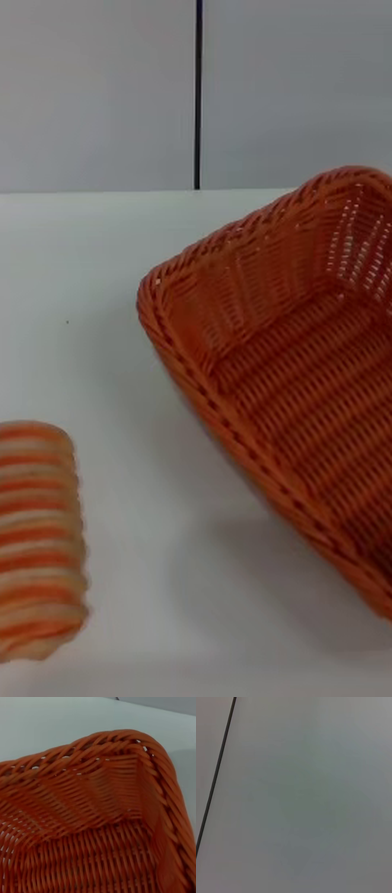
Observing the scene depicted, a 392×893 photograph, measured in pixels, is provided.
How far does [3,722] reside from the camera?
0.409 meters

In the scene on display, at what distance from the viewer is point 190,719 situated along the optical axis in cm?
29.9

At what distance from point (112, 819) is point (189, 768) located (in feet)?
0.279

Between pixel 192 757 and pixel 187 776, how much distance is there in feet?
0.067

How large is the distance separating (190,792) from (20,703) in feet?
0.840

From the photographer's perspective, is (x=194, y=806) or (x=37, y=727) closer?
(x=194, y=806)

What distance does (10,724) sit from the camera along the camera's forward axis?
402mm

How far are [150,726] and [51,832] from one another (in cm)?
14.3

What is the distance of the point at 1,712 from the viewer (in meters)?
0.418

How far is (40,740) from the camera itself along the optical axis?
0.365 metres

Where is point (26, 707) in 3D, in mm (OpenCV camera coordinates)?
(-90, -112, 403)

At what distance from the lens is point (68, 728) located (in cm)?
35.6

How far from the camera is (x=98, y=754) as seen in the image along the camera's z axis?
0.655 feet

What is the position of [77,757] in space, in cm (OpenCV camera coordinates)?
(-1.4, -2.4, 20.3)

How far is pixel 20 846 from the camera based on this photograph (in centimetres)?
29.4

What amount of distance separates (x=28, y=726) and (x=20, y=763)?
180 millimetres

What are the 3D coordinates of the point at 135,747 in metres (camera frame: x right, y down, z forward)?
(0.023, -0.029, 0.188)

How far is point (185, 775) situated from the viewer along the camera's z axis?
0.279 m

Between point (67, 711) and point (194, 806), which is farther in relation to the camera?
point (67, 711)

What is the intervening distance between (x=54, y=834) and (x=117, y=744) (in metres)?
0.127
